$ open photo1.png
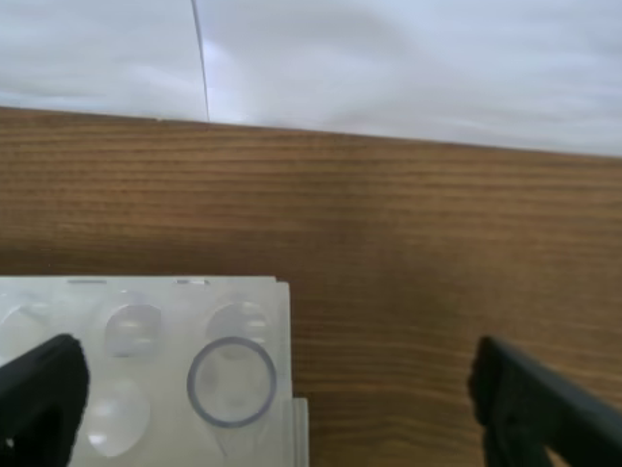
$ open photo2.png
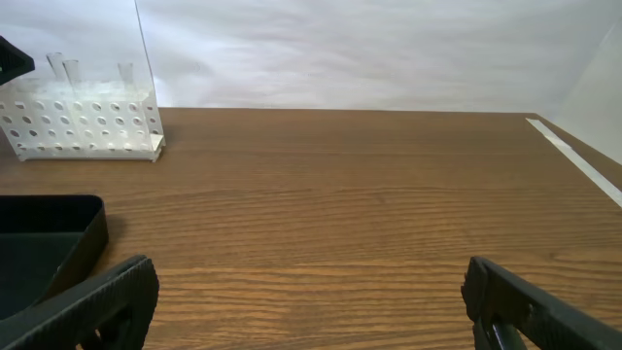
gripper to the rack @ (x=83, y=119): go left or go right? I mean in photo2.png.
The answer is left.
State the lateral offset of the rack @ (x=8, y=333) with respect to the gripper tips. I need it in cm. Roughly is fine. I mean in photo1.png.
About 8cm left, I think.
